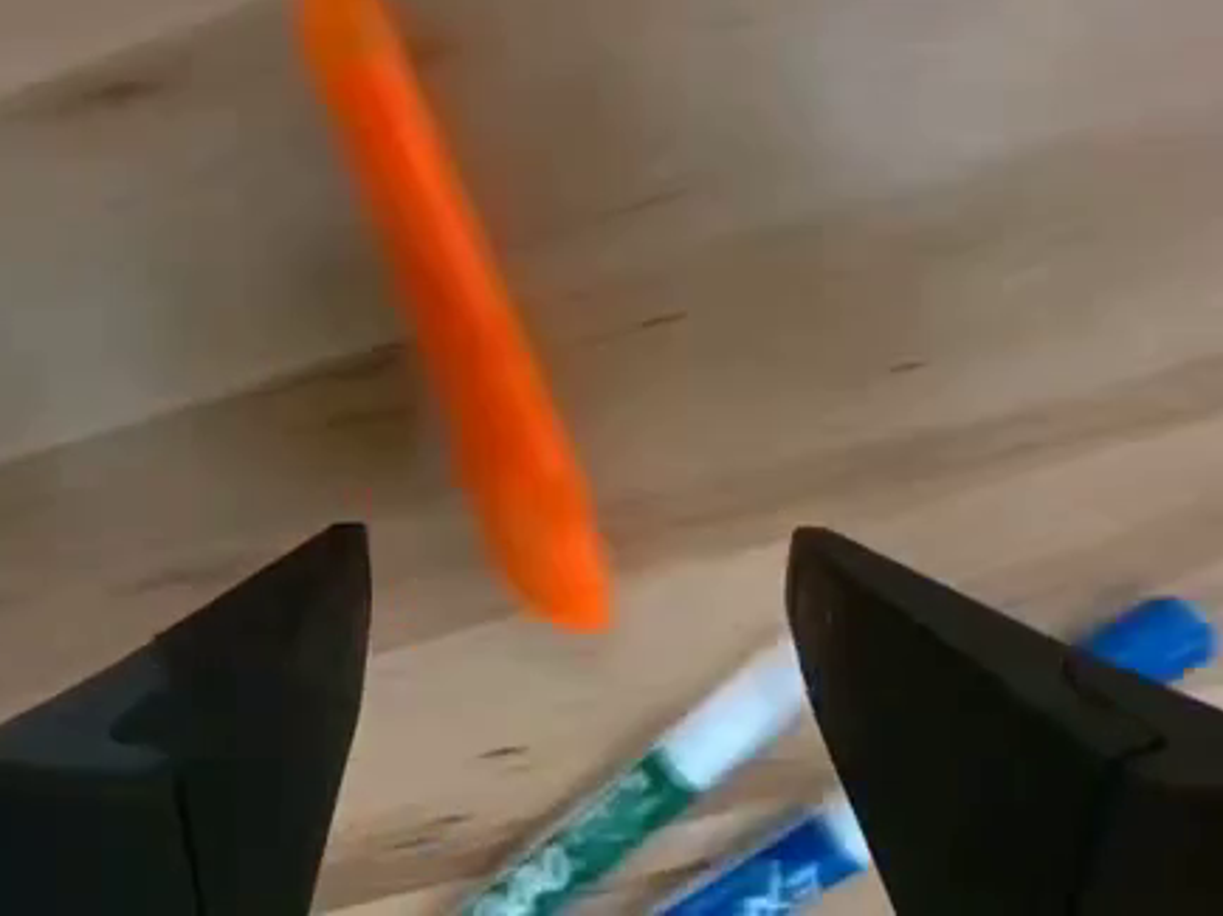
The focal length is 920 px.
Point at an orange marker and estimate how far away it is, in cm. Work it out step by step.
Pixel: (517, 460)
Opposite edges: (410, 314), (500, 280)
Size in pixels = sqrt((500 - 410)**2 + (314 - 280)**2) = 96 px
Physical size ~ 1.3 cm
Depth = focal length * physical size / size in pixels = 920 * 1.3 / 96 = 12.5 cm
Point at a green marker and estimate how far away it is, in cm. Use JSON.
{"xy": [748, 714], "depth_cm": 14.7}
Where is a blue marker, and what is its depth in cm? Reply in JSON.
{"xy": [1156, 638], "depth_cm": 13.1}
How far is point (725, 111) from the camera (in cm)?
11.9
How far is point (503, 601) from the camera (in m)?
0.14
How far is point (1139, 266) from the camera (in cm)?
12.7
